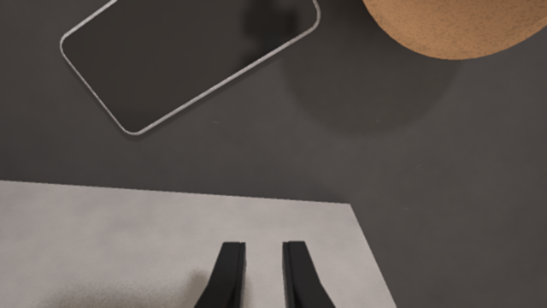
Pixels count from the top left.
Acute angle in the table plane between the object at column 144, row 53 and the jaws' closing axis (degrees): 30
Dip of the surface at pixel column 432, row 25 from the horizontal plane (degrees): 60
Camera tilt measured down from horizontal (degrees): 67
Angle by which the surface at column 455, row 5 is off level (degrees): 59
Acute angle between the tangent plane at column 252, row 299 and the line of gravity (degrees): 0
